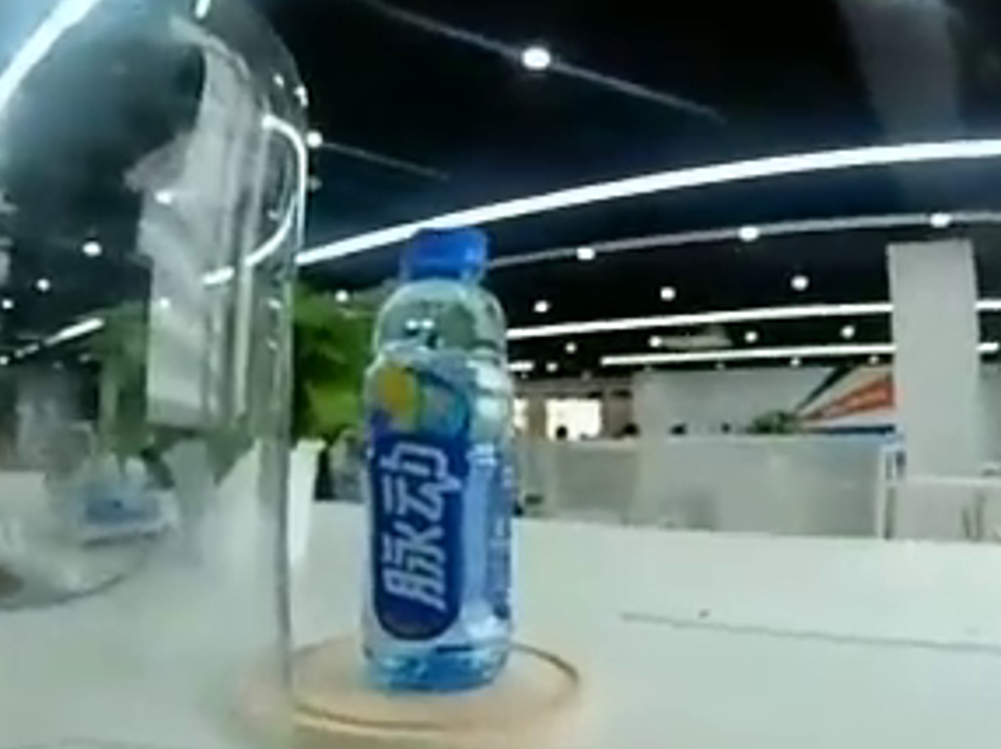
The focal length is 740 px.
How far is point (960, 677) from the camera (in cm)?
34.5
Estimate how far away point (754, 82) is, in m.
3.273
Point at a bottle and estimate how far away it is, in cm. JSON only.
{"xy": [439, 386], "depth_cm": 30.7}
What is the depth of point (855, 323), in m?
4.818
